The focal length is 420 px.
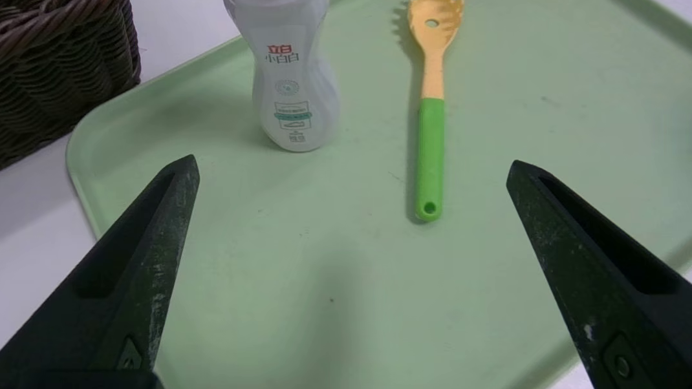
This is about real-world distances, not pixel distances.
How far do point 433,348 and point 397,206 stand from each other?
0.249 ft

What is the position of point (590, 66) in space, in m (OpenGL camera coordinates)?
(0.160, 0.084, -0.279)

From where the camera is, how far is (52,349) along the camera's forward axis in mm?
61

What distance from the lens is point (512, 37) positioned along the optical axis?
291 mm

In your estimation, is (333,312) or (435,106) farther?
(435,106)

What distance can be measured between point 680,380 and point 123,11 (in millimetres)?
271

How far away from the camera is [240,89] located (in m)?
0.273

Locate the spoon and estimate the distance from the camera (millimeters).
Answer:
(430, 110), 248 millimeters

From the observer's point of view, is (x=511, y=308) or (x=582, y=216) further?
(x=511, y=308)

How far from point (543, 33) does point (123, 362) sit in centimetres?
31.5

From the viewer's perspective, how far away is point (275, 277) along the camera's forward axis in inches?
8.65

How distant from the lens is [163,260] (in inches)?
3.59

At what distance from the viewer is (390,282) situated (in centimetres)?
21.8

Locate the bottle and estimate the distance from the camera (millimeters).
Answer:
[287,52], 173 millimeters

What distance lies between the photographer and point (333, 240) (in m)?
0.228

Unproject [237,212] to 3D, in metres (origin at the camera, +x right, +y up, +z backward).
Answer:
(-0.062, -0.011, -0.235)

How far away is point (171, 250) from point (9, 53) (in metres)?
0.146

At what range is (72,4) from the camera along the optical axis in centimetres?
17.3

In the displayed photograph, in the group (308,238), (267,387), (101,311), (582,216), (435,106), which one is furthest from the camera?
(435,106)
